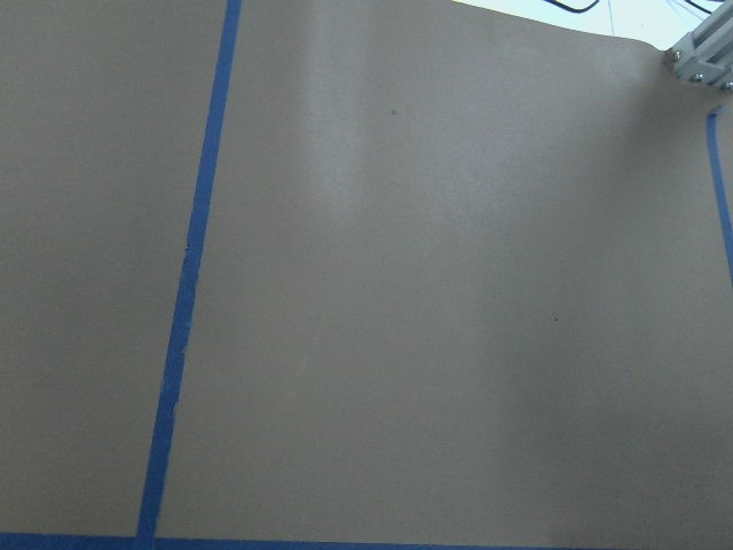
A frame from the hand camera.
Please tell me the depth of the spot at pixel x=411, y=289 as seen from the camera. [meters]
0.342 m

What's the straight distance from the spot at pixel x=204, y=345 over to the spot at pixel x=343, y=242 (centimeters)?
10.6 cm

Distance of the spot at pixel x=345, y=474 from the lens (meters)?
0.298 m

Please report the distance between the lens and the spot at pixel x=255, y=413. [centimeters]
29.7 cm

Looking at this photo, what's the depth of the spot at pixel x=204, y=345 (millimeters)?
302 mm

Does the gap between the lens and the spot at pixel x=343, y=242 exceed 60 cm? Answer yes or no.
no

